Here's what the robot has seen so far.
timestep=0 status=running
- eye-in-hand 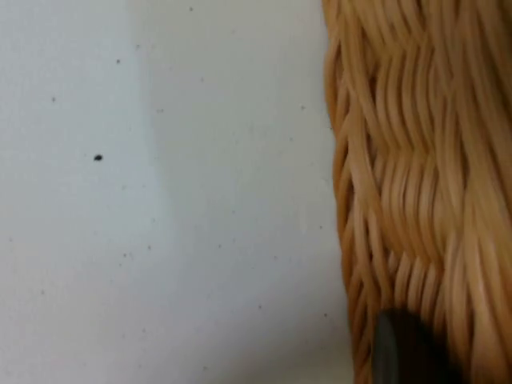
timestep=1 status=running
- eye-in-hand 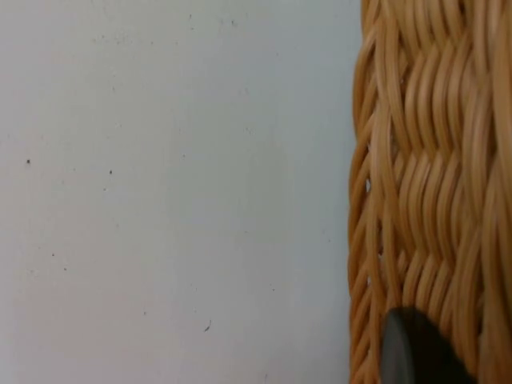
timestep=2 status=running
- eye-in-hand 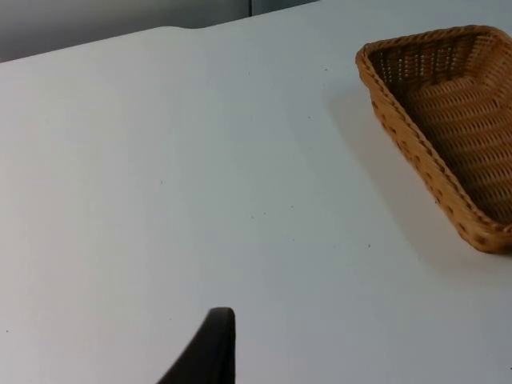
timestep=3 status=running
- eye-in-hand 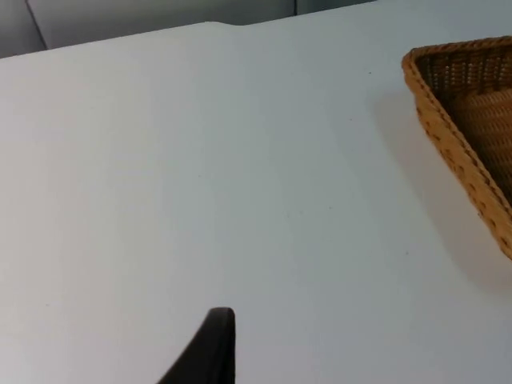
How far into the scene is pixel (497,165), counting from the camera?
528 mm

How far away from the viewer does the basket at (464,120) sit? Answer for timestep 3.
577 mm

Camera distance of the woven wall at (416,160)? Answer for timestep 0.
115 mm

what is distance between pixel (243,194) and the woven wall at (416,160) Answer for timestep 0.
44 mm

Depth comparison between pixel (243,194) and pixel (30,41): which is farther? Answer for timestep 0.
pixel (243,194)

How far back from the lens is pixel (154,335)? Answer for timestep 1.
224 mm

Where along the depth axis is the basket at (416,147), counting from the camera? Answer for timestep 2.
487 mm

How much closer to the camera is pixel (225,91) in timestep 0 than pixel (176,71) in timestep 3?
547 mm

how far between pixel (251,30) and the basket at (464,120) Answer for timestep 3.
338 mm

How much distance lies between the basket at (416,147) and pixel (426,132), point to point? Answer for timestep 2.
88 mm

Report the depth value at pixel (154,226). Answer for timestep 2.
496 mm

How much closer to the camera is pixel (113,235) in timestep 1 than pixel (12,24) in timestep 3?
506 mm

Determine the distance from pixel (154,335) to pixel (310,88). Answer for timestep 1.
149 mm

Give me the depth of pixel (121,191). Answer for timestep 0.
113 mm

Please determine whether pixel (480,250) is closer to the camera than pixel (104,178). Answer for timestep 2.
yep

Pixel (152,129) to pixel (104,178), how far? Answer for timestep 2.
90 mm

